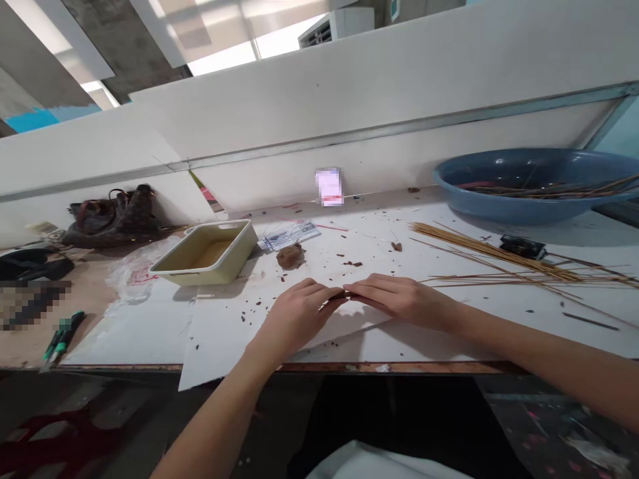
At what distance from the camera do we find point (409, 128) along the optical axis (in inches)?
22.07

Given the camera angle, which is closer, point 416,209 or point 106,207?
point 416,209

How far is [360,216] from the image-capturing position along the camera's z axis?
2.227 ft

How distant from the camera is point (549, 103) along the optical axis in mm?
518

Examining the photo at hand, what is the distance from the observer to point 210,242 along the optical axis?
2.072 ft

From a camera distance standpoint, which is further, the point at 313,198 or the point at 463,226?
the point at 313,198

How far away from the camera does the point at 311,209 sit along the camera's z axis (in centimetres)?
78.9

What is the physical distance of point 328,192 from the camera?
75.2 centimetres

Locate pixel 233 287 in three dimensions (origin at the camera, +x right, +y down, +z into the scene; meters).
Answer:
(-0.208, 0.153, 0.489)

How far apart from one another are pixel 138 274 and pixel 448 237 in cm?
88.9

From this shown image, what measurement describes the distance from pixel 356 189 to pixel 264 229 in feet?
1.33

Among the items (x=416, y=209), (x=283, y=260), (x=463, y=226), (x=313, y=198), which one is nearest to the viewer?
(x=283, y=260)

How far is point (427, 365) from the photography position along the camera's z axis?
30.6 centimetres

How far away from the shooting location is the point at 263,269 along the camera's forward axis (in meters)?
0.53

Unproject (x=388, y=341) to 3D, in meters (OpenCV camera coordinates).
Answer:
(0.109, 0.215, 0.333)

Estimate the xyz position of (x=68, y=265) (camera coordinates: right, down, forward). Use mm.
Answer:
(-1010, 140, 779)

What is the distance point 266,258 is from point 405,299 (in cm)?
39.5

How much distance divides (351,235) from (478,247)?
294 millimetres

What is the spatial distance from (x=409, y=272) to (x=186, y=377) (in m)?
0.47

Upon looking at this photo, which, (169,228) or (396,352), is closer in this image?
(396,352)

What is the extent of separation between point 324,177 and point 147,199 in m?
0.70

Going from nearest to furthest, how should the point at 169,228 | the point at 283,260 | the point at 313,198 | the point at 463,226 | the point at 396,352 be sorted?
the point at 396,352
the point at 283,260
the point at 463,226
the point at 313,198
the point at 169,228

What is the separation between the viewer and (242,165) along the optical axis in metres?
0.64
